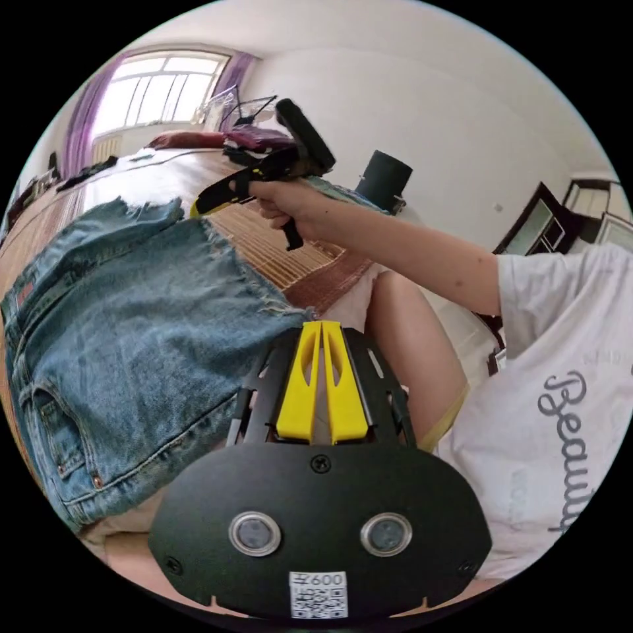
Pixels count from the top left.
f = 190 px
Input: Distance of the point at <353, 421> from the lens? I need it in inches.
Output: ~2.6 inches
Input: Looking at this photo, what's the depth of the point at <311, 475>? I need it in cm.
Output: ~4.3 centimetres
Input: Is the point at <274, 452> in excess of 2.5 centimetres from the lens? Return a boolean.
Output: true
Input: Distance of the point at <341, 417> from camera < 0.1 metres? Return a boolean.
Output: true
